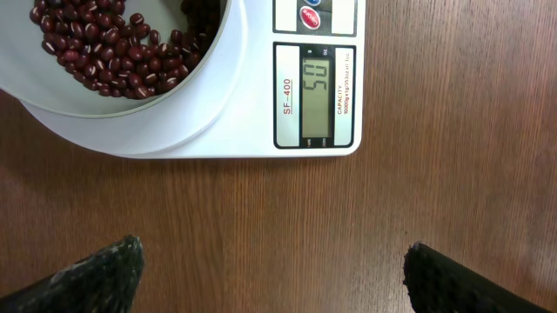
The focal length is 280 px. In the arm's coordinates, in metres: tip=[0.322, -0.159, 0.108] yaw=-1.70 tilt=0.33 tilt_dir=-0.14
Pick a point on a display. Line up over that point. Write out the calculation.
Display: at (316, 83)
Spot straight below the gripper: (276, 182)
Error right in the image ~ 0.025 m
Error up in the image ~ 0.072 m
Image right, in the arm's axes = (cos(yaw), sin(yaw)) = (cos(-1.70), sin(-1.70)) = (-0.129, -0.992)
Image up, in the arm's axes = (-sin(yaw), cos(yaw)) = (0.992, -0.129)
Move = error right * image right + error up * image up = 0.025 * (-0.129, -0.992) + 0.072 * (0.992, -0.129) = (0.068, -0.034) m
Goal = tip + move = (0.322, -0.159) + (0.068, -0.034) = (0.390, -0.193) m
Length of the move = sqrt(0.068**2 + (-0.034)**2) = 0.076 m
Already lined up (within 0.02 m)? 0.076 >= 0.02, so no
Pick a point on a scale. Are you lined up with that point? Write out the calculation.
Scale: at (267, 103)
Spot straight below the gripper: (276, 182)
Error right in the image ~ -0.006 m
Error up in the image ~ 0.058 m
Image right, in the arm's axes = (cos(yaw), sin(yaw)) = (cos(-1.70), sin(-1.70)) = (-0.129, -0.992)
Image up, in the arm's axes = (-sin(yaw), cos(yaw)) = (0.992, -0.129)
Move = error right * image right + error up * image up = -0.006 * (-0.129, -0.992) + 0.058 * (0.992, -0.129) = (0.058, -0.002) m
Goal = tip + move = (0.322, -0.159) + (0.058, -0.002) = (0.380, -0.161) m
Length of the move = sqrt(0.058**2 + (-0.002)**2) = 0.058 m
Lined up (within 0.02 m)? 0.058 >= 0.02, so no
